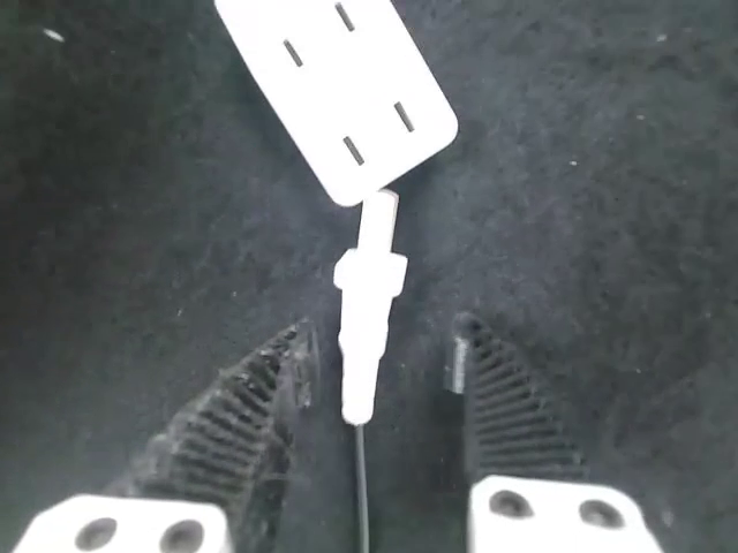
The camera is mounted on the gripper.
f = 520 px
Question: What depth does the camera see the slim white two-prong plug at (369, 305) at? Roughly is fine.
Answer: roughly 122 mm

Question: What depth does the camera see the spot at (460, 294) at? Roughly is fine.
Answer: roughly 132 mm

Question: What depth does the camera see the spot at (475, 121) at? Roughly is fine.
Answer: roughly 124 mm

